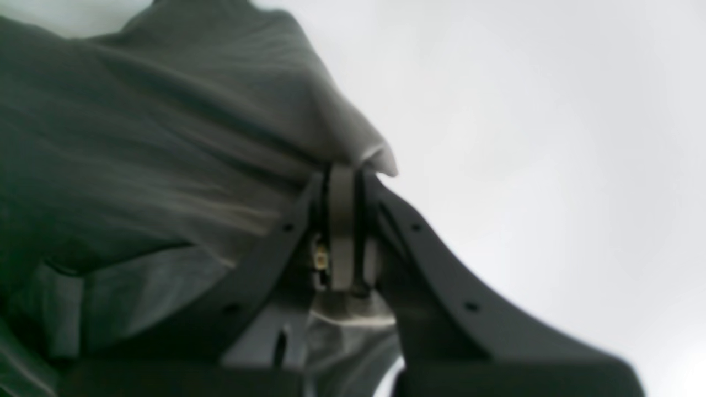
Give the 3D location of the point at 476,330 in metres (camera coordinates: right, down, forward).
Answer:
(0.021, 0.022, 0.051)

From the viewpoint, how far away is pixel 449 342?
0.188 feet

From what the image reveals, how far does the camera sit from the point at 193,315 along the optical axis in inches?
2.19

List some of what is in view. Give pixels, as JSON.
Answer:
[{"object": "cloth", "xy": [165, 138]}]

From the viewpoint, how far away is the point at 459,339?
0.176 ft

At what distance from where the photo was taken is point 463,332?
2.05 inches

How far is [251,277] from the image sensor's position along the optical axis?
2.60 inches

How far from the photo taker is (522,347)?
0.048 metres

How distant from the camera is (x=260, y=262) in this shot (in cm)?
7.1

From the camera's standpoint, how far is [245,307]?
0.189 ft
